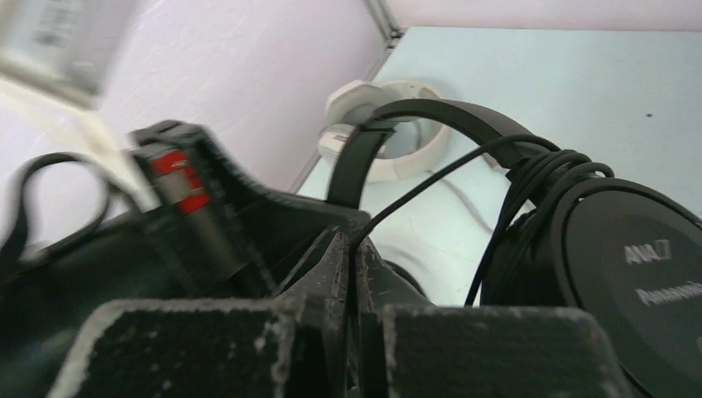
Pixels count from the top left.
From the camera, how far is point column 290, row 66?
64.5 cm

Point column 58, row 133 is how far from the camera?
44.2 cm

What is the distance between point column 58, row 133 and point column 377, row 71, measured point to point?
55.6 cm

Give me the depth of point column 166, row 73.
50.6 cm

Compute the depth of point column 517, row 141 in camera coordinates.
11.7 cm

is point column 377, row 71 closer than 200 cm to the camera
yes

